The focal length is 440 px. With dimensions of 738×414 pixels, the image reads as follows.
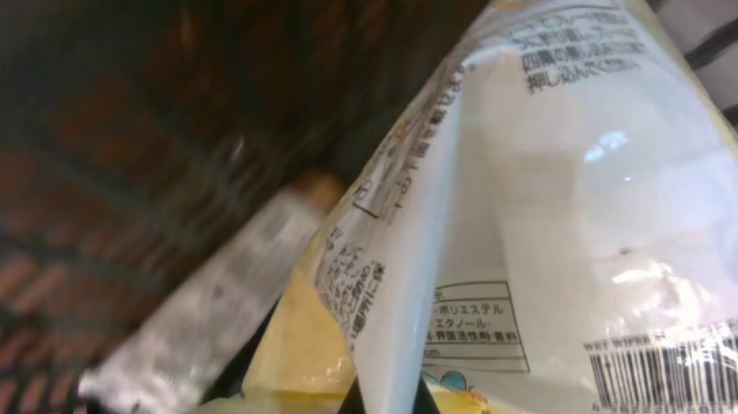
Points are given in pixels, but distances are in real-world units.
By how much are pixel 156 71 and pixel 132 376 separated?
228 mm

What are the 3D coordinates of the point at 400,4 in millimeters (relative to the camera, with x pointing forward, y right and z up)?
(248, 18, 112)

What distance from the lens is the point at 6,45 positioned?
0.117m

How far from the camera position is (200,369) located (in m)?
0.301

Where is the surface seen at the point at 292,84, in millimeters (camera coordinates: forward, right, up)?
(230, -38, 62)

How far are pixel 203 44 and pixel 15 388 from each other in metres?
0.213

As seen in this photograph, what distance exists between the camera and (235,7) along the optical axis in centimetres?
16.4

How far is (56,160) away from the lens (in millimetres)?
154

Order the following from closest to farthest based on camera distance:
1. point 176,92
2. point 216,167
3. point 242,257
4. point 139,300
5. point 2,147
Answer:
1. point 2,147
2. point 176,92
3. point 216,167
4. point 139,300
5. point 242,257

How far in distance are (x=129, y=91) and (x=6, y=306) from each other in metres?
0.112

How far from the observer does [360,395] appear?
0.240ft

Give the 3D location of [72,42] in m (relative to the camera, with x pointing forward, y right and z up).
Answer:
(0.129, -0.083, 0.046)

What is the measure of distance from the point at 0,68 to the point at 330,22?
13.2 centimetres

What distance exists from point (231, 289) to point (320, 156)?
11.4 cm

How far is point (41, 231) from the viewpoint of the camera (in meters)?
0.173

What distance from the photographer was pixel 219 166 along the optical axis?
0.236m

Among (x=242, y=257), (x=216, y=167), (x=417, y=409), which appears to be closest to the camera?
(x=417, y=409)

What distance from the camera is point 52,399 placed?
10.61 inches

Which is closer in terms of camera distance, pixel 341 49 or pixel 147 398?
pixel 341 49

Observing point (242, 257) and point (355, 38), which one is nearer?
point (355, 38)

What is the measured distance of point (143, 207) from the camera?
0.212m

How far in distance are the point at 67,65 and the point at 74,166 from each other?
44 mm

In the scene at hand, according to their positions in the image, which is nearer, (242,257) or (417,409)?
(417,409)
